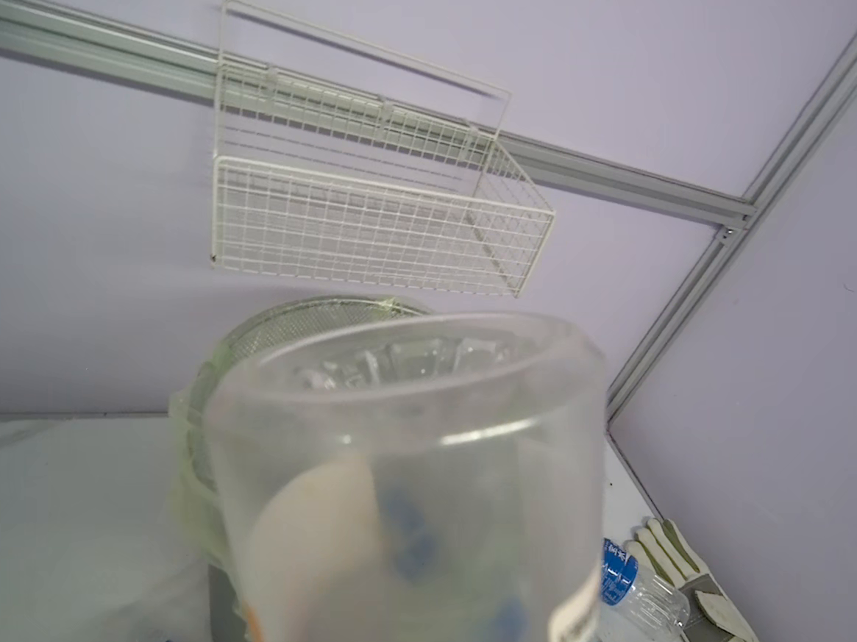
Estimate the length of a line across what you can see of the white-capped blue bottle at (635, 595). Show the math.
Real size ≈ 6.6 cm
Edge pixels: (622, 614), (653, 571)
Size in the image = √((653 − 622)² + (614 − 571)²) = 53 px
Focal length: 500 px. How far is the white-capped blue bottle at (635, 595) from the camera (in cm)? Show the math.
Depth = focal length × real size ÷ size in the image = 500 × 6.6 ÷ 53 = 62.3 cm
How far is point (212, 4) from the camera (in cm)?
39.0
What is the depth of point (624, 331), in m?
0.828
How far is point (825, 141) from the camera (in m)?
0.639
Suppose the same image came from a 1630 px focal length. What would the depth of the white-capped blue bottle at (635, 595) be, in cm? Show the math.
Depth = focal length × real size ÷ size in the image = 1630 × 6.6 ÷ 53 = 203.0 cm
